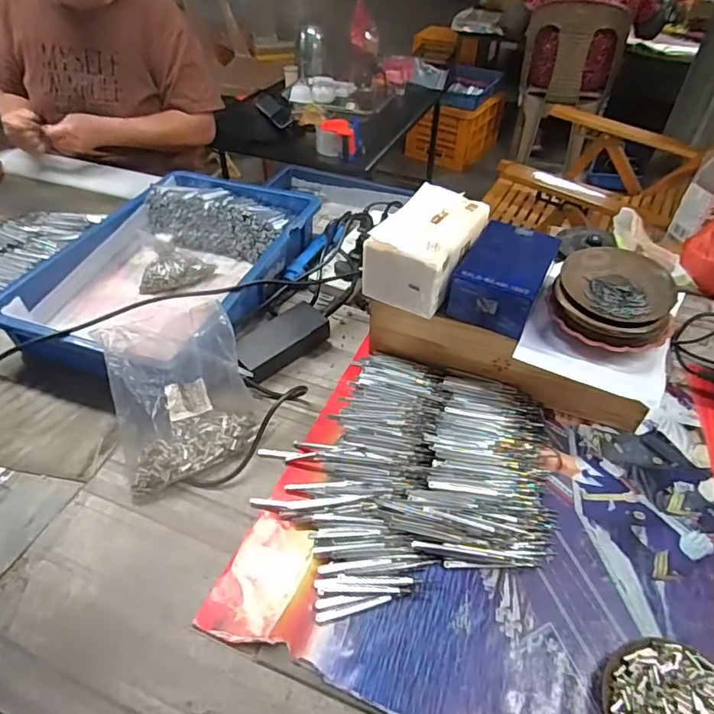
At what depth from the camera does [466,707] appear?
0.404m

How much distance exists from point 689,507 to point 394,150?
2182 millimetres

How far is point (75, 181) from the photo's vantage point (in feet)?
3.356

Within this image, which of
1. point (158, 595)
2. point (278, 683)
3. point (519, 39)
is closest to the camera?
point (278, 683)

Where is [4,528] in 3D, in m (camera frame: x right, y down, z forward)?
(-0.343, 0.167, 0.498)

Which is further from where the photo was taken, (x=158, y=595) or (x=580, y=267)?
(x=580, y=267)

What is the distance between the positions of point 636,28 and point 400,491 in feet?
6.841

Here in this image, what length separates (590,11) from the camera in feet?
5.623

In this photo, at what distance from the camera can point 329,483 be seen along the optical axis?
52.6 cm

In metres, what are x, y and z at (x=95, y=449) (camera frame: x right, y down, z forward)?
(-0.290, 0.103, 0.570)

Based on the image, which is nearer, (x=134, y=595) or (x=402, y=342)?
(x=134, y=595)

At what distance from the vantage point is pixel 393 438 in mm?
550

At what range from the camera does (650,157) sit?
1.748 meters

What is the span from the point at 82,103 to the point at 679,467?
119.1cm

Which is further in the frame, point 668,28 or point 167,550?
point 668,28

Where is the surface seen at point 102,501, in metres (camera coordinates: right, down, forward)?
(-0.261, 0.148, 0.525)

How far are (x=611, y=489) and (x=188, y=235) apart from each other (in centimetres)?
70.3

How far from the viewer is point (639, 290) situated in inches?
21.99

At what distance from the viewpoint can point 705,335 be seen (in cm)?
70.1

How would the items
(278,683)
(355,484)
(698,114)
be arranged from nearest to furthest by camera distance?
(278,683)
(355,484)
(698,114)

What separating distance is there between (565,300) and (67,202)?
92.4 centimetres

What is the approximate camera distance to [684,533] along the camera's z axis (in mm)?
516

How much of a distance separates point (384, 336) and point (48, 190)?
2.571ft
